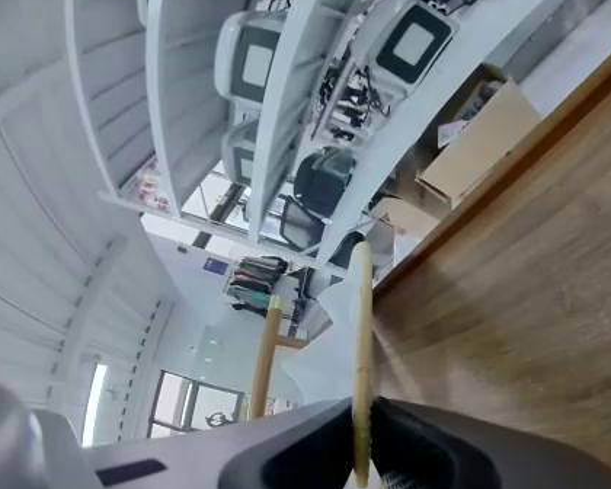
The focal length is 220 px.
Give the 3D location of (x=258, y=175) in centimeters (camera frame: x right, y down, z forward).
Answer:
(-17.2, -24.7, 81.6)

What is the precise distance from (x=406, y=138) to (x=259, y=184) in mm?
525

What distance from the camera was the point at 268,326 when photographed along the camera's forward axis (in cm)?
39.0

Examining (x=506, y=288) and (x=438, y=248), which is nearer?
(x=506, y=288)

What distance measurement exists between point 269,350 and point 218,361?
3536mm

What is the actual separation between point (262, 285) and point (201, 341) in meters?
1.372

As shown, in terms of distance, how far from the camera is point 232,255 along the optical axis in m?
4.763

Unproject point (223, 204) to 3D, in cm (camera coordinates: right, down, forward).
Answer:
(-200.8, -99.6, 556.3)

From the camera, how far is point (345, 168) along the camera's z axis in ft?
3.493

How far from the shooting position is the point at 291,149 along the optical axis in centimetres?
128.5

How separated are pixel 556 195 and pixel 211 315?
4.282 meters

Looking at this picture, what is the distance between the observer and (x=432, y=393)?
4.88 inches

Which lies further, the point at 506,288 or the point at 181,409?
the point at 181,409

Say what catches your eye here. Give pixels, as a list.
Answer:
- seat (364, 363)

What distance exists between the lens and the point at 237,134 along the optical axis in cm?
98.1

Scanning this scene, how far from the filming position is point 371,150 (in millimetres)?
875

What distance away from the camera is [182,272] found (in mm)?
4165

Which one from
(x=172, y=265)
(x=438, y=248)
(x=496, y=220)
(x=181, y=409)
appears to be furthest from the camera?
(x=172, y=265)
